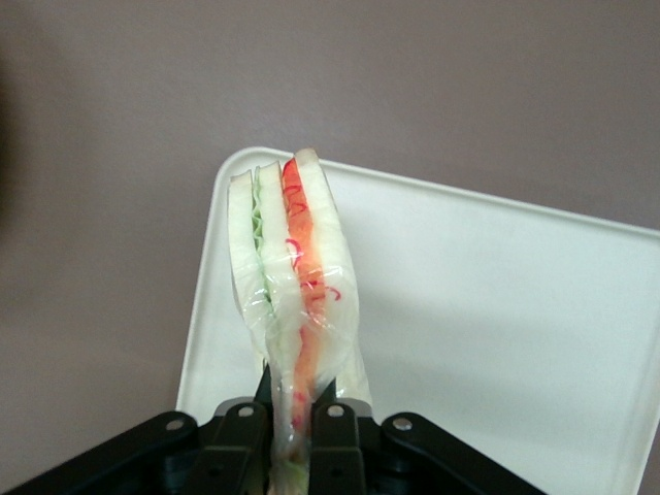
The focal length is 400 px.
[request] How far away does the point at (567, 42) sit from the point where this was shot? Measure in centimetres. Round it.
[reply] approx. 30 centimetres
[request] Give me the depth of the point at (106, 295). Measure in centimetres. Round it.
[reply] approx. 32 centimetres
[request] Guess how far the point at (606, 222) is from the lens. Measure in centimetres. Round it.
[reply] approx. 31 centimetres
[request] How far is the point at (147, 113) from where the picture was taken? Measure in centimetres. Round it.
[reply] approx. 31 centimetres
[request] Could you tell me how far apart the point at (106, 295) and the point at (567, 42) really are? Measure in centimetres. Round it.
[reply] approx. 41 centimetres
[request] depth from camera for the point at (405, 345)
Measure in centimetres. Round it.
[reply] approx. 32 centimetres
